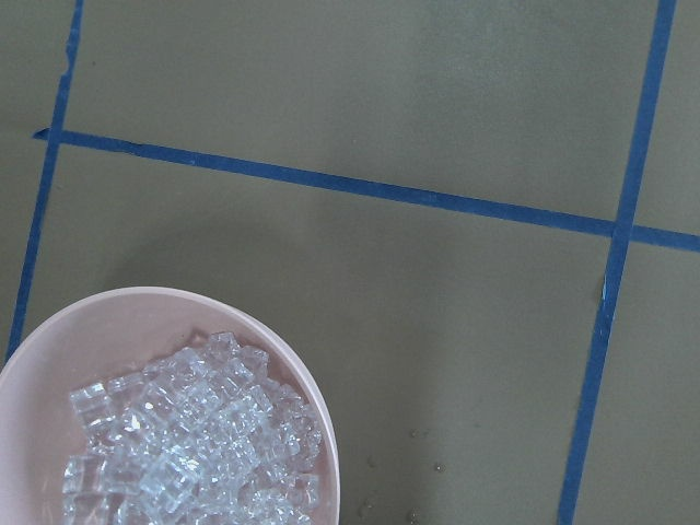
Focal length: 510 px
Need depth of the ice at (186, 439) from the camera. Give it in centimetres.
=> 29.6 cm
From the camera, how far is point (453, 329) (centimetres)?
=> 33.0 cm
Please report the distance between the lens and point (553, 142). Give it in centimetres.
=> 32.3 cm
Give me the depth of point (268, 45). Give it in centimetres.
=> 35.5 cm
